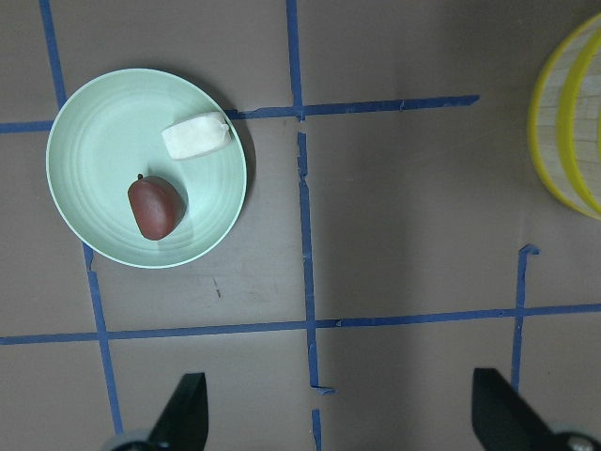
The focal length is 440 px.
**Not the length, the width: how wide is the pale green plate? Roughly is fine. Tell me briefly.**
roughly 198 millimeters

